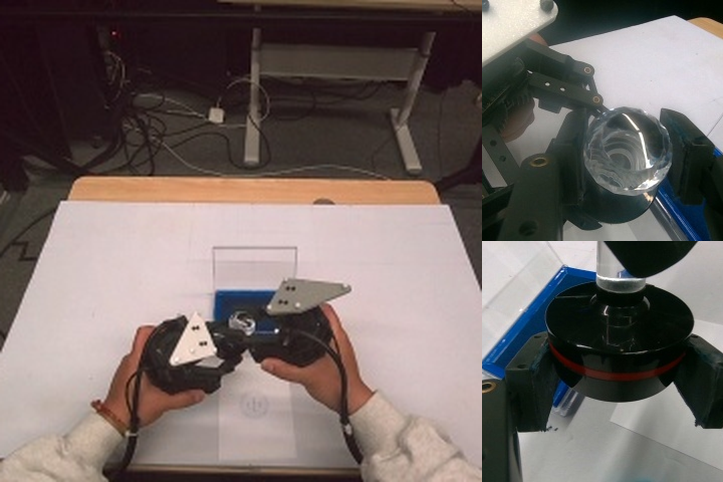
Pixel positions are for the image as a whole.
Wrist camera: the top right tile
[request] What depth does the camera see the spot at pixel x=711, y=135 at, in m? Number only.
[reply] 0.254
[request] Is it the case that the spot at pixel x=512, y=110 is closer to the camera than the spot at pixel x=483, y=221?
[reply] nope
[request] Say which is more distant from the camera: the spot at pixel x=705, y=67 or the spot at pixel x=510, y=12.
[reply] spot at pixel x=705, y=67
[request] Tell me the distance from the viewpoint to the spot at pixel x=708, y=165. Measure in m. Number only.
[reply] 0.076
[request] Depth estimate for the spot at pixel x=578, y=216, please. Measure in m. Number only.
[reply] 0.106
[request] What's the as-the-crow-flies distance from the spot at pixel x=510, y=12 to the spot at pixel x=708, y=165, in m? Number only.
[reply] 0.092
